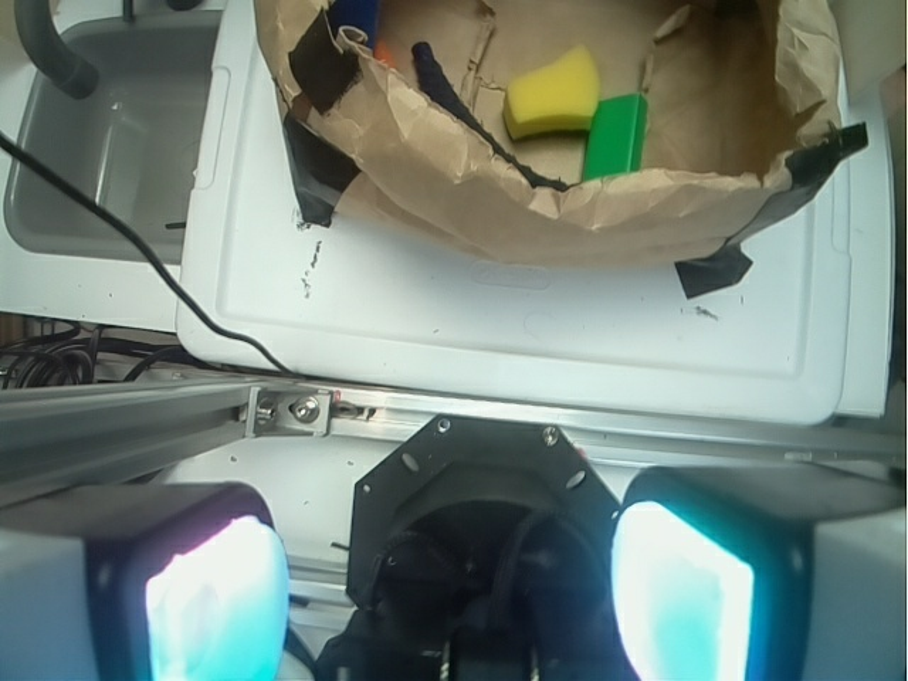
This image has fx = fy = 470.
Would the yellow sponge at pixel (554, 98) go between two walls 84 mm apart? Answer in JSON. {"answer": true}
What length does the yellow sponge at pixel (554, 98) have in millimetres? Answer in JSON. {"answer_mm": 53}
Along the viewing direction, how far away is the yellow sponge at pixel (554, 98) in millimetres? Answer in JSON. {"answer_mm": 255}
